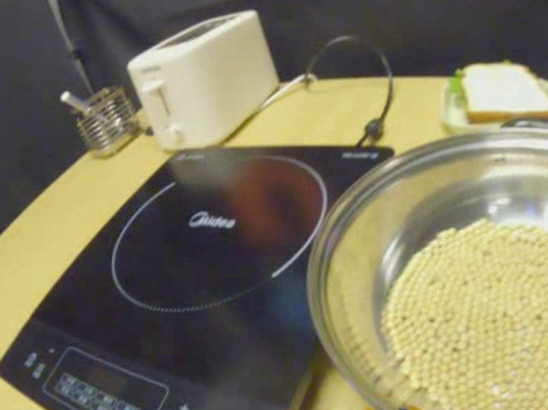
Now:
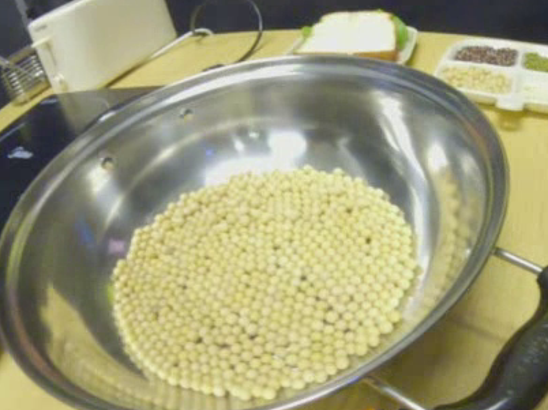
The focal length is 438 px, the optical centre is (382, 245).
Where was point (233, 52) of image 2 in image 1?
[369, 103]
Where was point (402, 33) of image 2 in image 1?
[543, 87]
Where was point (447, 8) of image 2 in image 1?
out of view
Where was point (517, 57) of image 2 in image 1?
out of view
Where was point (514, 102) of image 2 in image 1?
out of view
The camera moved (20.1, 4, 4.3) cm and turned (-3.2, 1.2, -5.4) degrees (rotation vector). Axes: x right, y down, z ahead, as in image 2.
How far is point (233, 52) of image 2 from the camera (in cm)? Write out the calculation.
Same point in image 1: (369, 103)
Lens distortion: too large to triangulate
Depth by eye ≈ 53.7 cm
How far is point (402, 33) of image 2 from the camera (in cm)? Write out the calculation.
Same point in image 1: (543, 87)
Lens distortion: too large to triangulate
Depth by eye ≈ 46.9 cm
